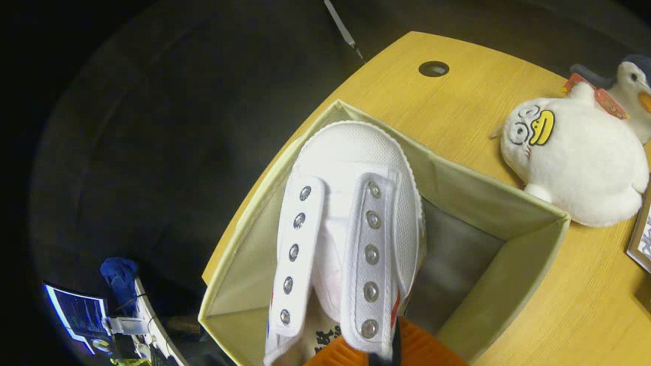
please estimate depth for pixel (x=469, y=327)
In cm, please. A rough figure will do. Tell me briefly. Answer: Roughly 13 cm.
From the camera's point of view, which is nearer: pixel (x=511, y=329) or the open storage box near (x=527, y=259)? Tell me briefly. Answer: Should be the open storage box near (x=527, y=259).
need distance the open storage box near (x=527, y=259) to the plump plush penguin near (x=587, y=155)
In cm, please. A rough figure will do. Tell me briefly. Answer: That's roughly 15 cm.
